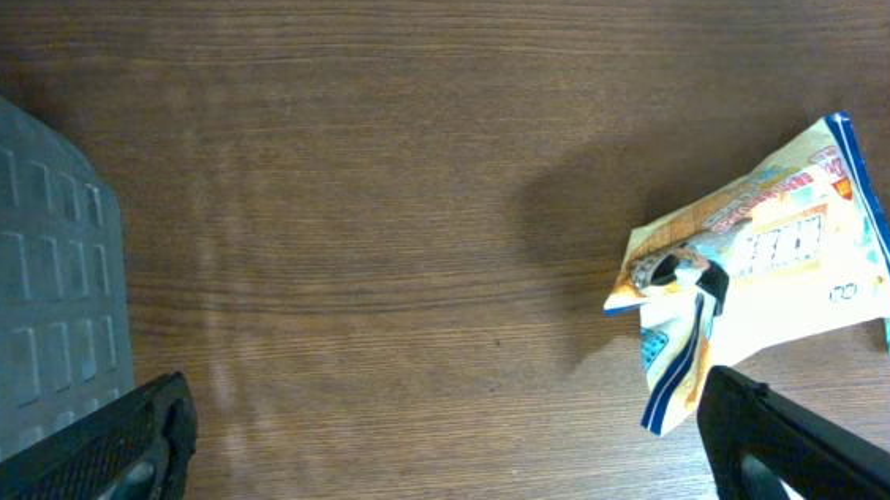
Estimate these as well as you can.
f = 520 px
Q1. The grey bin at x=35, y=323 is to the right of the end effector, true? True or false?
A1. False.

Q2. what's the side-to-side gap from the fingers to the snack bag at x=767, y=268
(Unit: cm) Round it. Spell it out.
A2. Right: nineteen centimetres.

Q3. What is the remaining forward travel for the fingers to reach the grey bin at x=35, y=323? (Unit: cm) Round it. Spell it out.
A3. Ten centimetres.

Q4. Approach-axis distance from fingertips to the snack bag at x=767, y=268, please. (Unit: cm) Round it. Spell it out.
A4. Eighteen centimetres.

